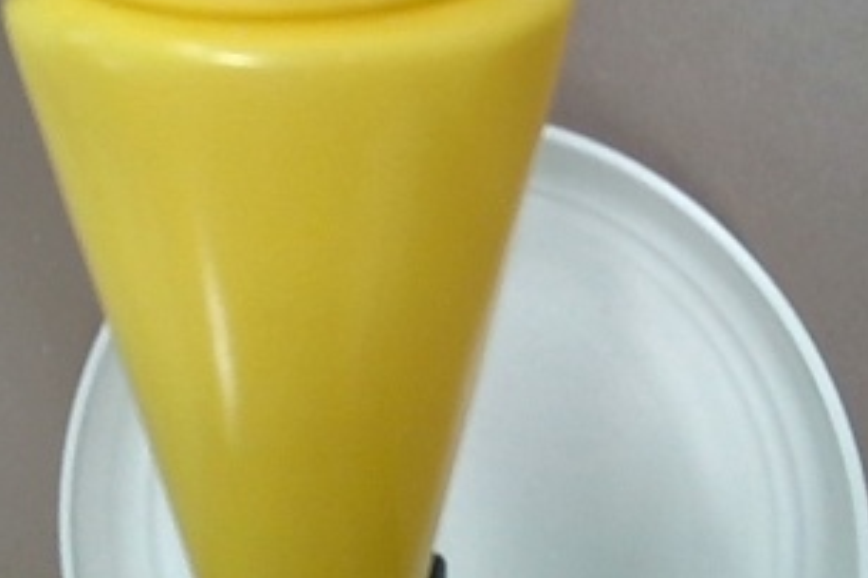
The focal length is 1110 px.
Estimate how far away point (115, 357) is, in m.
0.29
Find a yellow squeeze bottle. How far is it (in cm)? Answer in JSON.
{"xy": [288, 32], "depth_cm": 8.0}
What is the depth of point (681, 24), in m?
0.27
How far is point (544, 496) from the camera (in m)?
0.26
